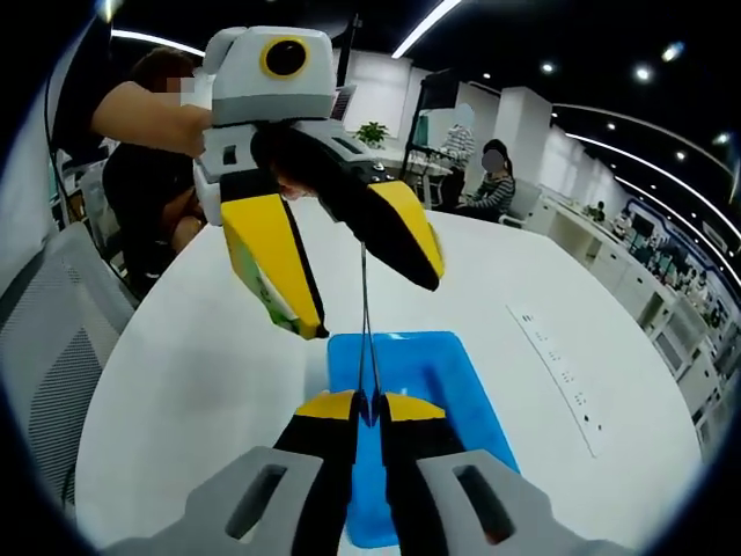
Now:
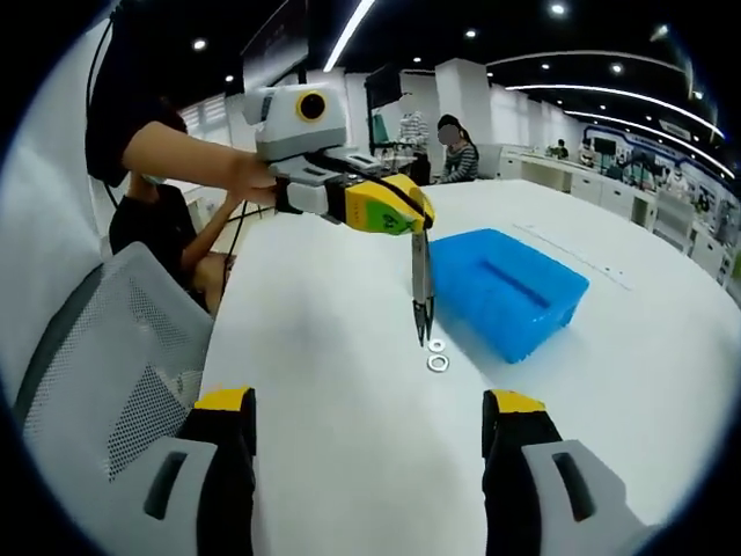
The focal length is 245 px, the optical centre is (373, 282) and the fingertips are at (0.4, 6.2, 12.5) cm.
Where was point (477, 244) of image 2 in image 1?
[425, 348]
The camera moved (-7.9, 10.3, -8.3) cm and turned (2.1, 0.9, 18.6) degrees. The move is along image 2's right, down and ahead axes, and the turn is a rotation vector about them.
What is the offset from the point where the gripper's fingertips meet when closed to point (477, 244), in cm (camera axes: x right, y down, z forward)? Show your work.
Match in image 1: (425, 348)
Lens distortion: small
Without the rotation = (425, 348) rotated by (-2.1, -0.9, -18.6) degrees = (441, 338)
Disparity in y = 338 - 244 = 94 px
Pixels from centre = 338 - 282 = 56 px
Depth = (focal length * move down - pixels from centre * move ahead) / disparity = (245 * 10.3 - 56 * (-8.3)) / 94 = (2523.5 - (-464.8)) / 94 = 2988.3 / 94 = 31.8 cm
Right of the camera: about 14.6 cm
Down from the camera: about -5.2 cm
From the fingertips = (right, down, depth) - fingertips = (14.6, -5.2, 31.8) - (0.4, 6.2, 12.5) = (14.2, -11.4, 19.3) cm
Between the fingers? no
